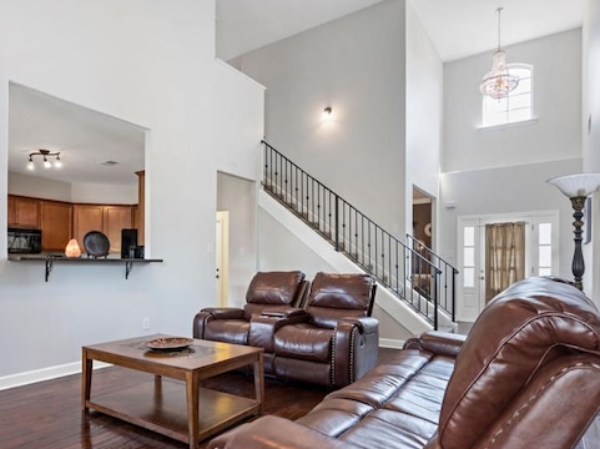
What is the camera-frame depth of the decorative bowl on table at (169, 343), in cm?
274.0
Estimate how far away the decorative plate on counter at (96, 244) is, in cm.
452.7
